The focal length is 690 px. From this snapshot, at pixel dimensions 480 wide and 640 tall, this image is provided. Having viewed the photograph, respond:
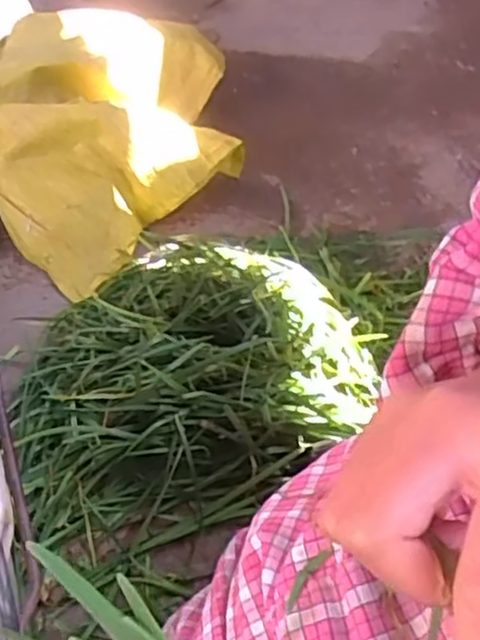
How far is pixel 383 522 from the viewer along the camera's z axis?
0.159 meters

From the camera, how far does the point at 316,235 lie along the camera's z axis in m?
1.089

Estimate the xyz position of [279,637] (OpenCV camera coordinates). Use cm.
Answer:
(1.7, 14.0, 31.1)

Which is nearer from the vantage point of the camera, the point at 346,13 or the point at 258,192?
the point at 258,192

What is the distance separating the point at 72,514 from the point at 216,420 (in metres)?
0.186

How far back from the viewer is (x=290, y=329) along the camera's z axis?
2.660 ft

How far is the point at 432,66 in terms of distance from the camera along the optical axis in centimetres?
146.2

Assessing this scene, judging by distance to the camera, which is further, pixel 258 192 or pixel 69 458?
pixel 258 192

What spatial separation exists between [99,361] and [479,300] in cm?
63.2

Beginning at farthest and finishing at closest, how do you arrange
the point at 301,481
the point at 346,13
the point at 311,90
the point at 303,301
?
the point at 346,13 > the point at 311,90 > the point at 303,301 > the point at 301,481

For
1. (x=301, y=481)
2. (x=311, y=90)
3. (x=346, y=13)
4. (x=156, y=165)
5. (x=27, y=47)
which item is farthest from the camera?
(x=346, y=13)

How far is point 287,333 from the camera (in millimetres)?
805

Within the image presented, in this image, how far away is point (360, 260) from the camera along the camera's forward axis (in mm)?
1028

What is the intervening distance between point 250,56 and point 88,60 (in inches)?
16.33

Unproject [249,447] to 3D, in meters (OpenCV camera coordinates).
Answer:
(0.009, 0.140, 0.766)

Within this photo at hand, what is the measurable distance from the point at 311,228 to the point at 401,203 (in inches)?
6.44

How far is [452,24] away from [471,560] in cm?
165.4

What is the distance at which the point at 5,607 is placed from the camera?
350 millimetres

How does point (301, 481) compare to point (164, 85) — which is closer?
point (301, 481)

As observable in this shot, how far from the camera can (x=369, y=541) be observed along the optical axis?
0.158 meters

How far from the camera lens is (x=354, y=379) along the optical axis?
2.590 feet

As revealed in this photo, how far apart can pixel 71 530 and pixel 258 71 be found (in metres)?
0.988

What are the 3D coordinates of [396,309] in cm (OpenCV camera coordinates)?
(18.9, -1.3, 87.1)
